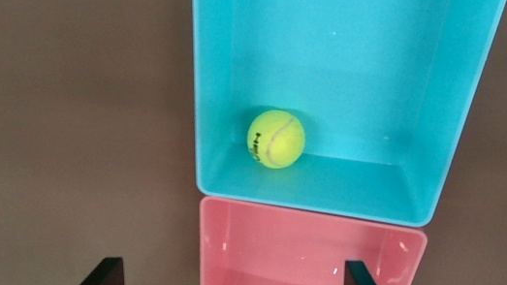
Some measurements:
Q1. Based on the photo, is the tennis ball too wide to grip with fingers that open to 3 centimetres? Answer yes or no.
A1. yes

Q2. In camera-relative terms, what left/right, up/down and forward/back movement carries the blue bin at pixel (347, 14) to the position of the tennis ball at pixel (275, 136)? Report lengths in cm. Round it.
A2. 7 centimetres to the left / 12 centimetres down / 3 centimetres forward

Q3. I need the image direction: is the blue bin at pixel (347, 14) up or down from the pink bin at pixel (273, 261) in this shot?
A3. up

